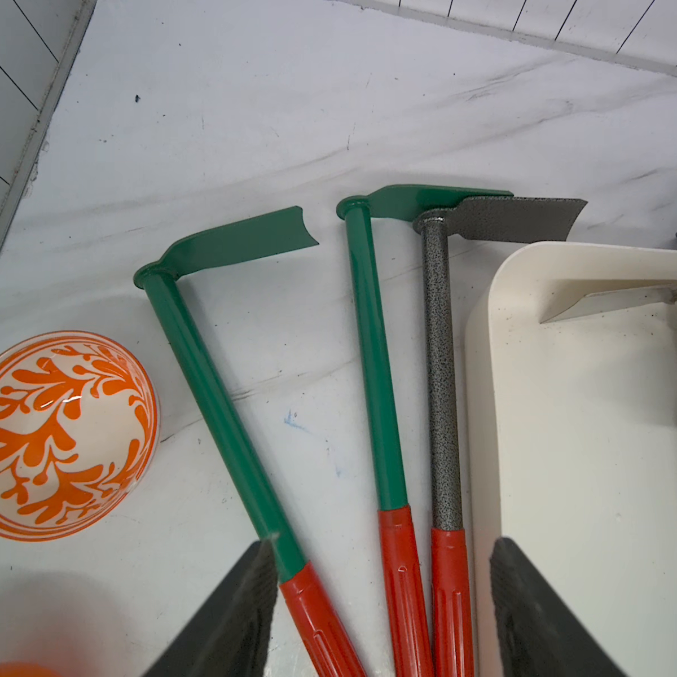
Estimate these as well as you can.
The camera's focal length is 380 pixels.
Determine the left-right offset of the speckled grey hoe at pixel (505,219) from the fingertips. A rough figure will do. Right by 11 centimetres.
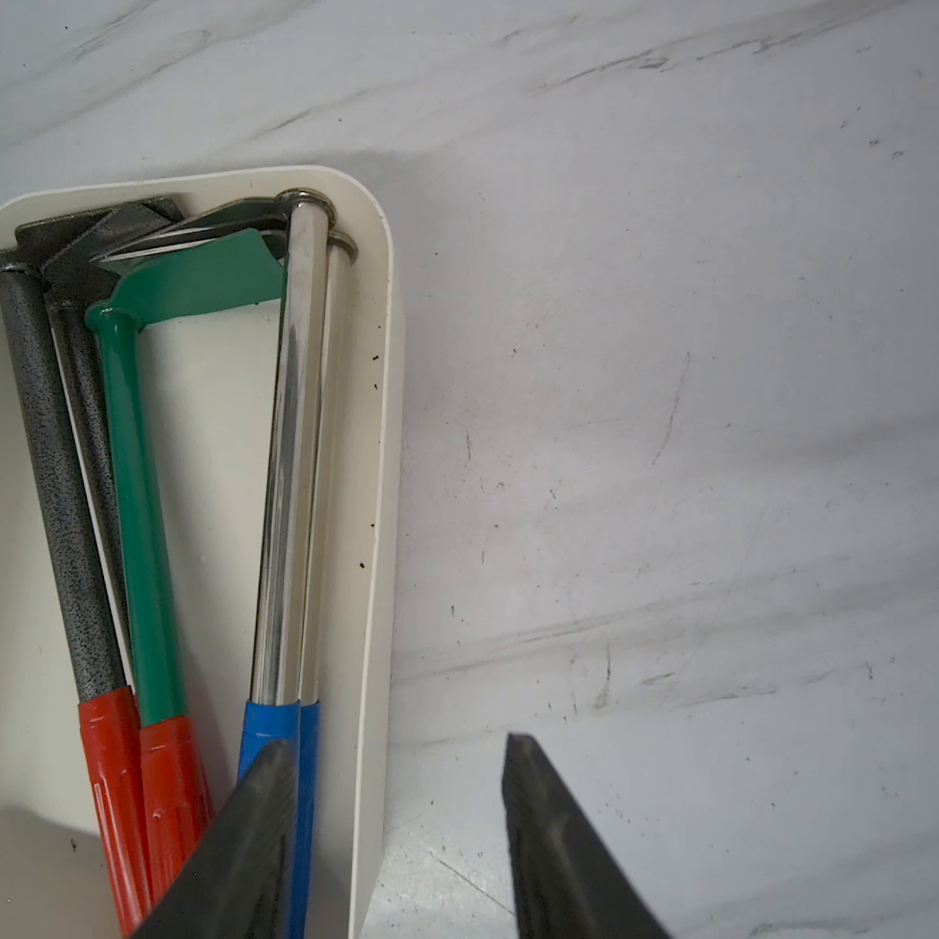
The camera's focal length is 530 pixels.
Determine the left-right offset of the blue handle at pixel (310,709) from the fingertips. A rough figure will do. Left by 5 centimetres.
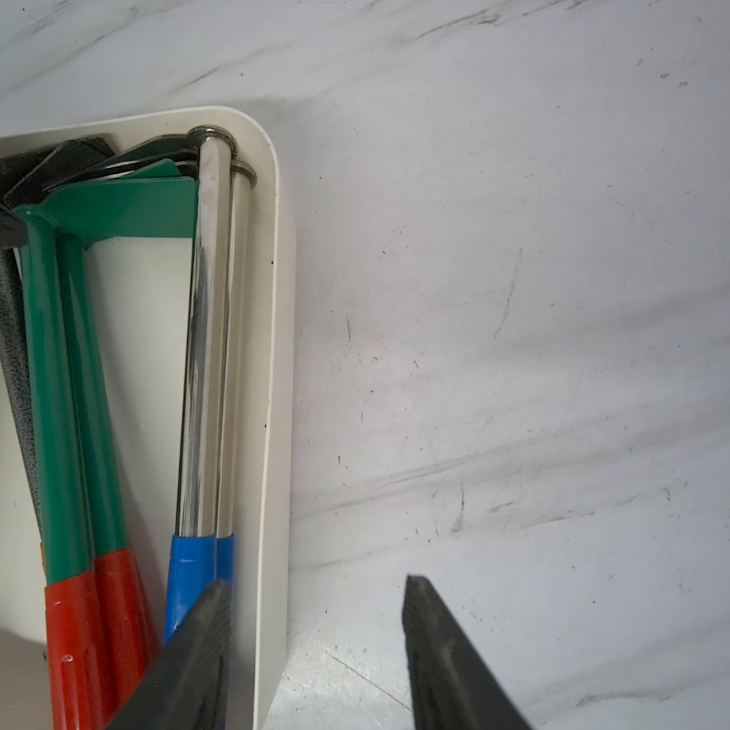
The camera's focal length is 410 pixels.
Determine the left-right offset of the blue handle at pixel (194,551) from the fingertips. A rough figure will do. Left by 7 centimetres.
